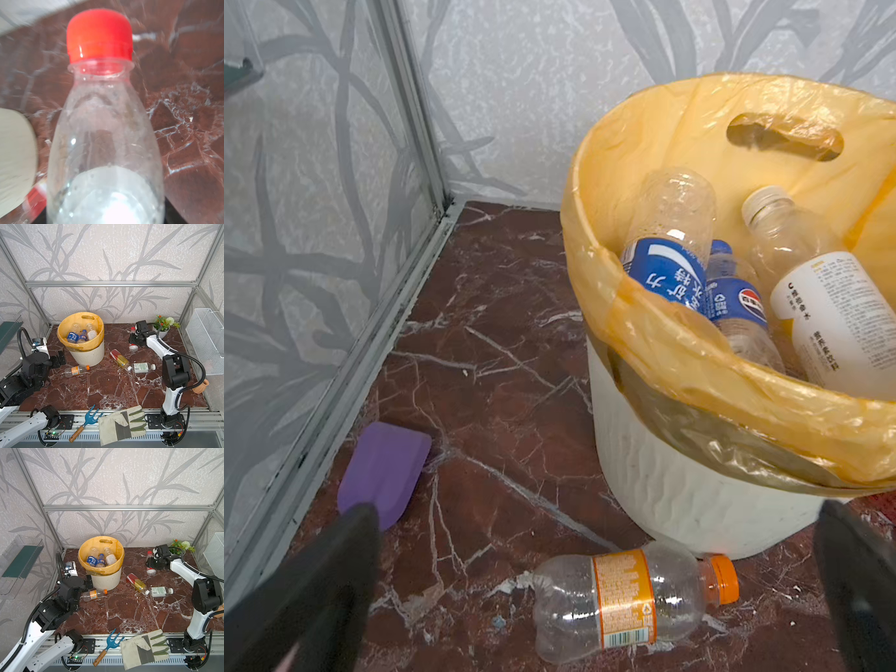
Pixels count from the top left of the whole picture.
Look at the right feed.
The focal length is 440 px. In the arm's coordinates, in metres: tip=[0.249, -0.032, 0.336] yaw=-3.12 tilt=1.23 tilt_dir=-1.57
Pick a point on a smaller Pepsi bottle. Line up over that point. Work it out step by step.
Smaller Pepsi bottle: at (735, 300)
Going straight down, the gripper lands at: (571, 671)
Error right in the picture ~ 0.107 m
Error up in the picture ~ 0.171 m
Picture right, in the arm's axes = (cos(yaw), sin(yaw)) = (cos(-3.12), sin(-3.12)) = (-1.000, -0.022)
Picture up, in the arm's axes = (-sin(yaw), cos(yaw)) = (0.022, -1.000)
Move = error right * picture right + error up * picture up = 0.107 * (-1.000, -0.022) + 0.171 * (0.022, -1.000) = (-0.103, -0.173) m
Target = tip + move = (0.249, -0.032) + (-0.103, -0.173) = (0.146, -0.205) m
Length of the move = sqrt((-0.103)**2 + (-0.173)**2) = 0.201 m
Lined up already (within 0.02 m)? 0.201 >= 0.02, so no
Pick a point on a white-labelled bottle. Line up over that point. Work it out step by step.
White-labelled bottle: at (838, 324)
Going straight down, the gripper lands at: (571, 671)
Error right in the picture ~ 0.164 m
Error up in the picture ~ 0.143 m
Picture right, in the arm's axes = (cos(yaw), sin(yaw)) = (cos(-3.12), sin(-3.12)) = (-1.000, -0.022)
Picture up, in the arm's axes = (-sin(yaw), cos(yaw)) = (0.022, -1.000)
Move = error right * picture right + error up * picture up = 0.164 * (-1.000, -0.022) + 0.143 * (0.022, -1.000) = (-0.161, -0.147) m
Target = tip + move = (0.249, -0.032) + (-0.161, -0.147) = (0.088, -0.179) m
Length of the move = sqrt((-0.161)**2 + (-0.147)**2) = 0.218 m
Lined up already (within 0.02 m)? 0.218 >= 0.02, so no
